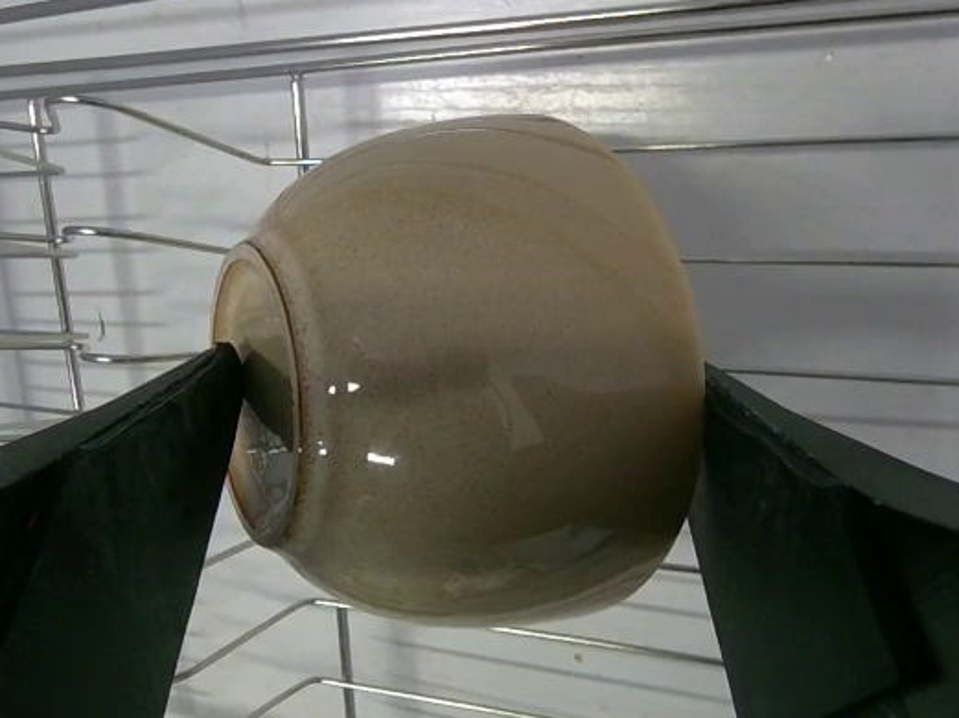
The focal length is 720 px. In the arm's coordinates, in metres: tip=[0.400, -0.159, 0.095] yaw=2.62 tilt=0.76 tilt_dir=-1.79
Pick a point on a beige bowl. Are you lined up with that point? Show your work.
Beige bowl: at (455, 312)
Going straight down, the gripper lands at: (454, 366)
Offset right in the image ≈ 0.010 m
Offset up in the image ≈ 0.017 m
Image right, in the arm's axes = (cos(yaw), sin(yaw)) = (cos(2.62), sin(2.62)) = (-0.867, 0.498)
Image up, in the arm's axes = (-sin(yaw), cos(yaw)) = (-0.498, -0.867)
Move = offset right · image right + offset up · image up = 0.010 · (-0.867, 0.498) + 0.017 · (-0.498, -0.867) = (-0.017, -0.010) m
New position = tip + move = (0.400, -0.159) + (-0.017, -0.010) = (0.383, -0.169) m
Length of the move = √((-0.017)² + (-0.010)²) = 0.01972 m
Lined up (within 0.02 m)? 0.01972 < 0.02, so yes
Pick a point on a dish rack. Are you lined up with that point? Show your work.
Dish rack: at (91, 183)
Going straight down, the gripper lands at: (454, 366)
Offset right in the image ≈ -0.182 m
Offset up in the image ≈ 0.032 m
Image right, in the arm's axes = (cos(yaw), sin(yaw)) = (cos(2.62), sin(2.62)) = (-0.867, 0.498)
Image up, in the arm's axes = (-sin(yaw), cos(yaw)) = (-0.498, -0.867)
Move = offset right · image right + offset up · image up = -0.182 · (-0.867, 0.498) + 0.032 · (-0.498, -0.867) = (0.142, -0.118) m
New position = tip + move = (0.400, -0.159) + (0.142, -0.118) = (0.542, -0.277) m
Length of the move = √(0.142² + (-0.118)²) = 0.185 m
Lined up (within 0.02 m)? 0.185 ≥ 0.02, so no
